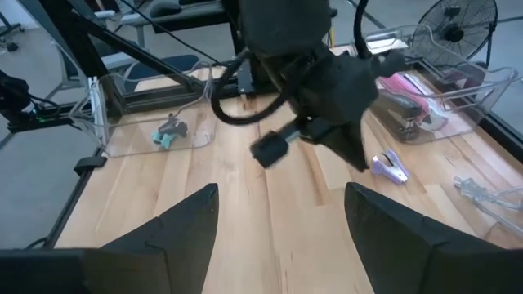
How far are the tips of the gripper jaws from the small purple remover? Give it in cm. My estimate: 37.4cm.
